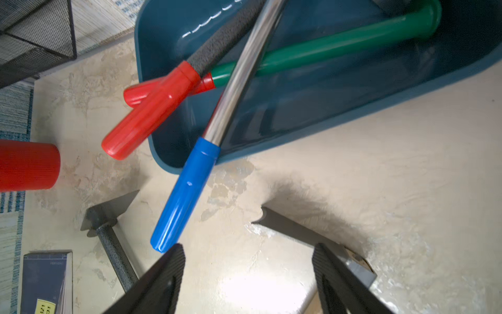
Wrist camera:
(1) Where's the red grip near (147, 119) relative to the claw, left or right?
Solution: Should be left.
(2) Where's the blue grip near (184, 195) relative to the claw, left or right?
Solution: Should be left.
(3) Where's the storage box near (339, 119) relative to the claw, left or right?
Solution: Should be right.
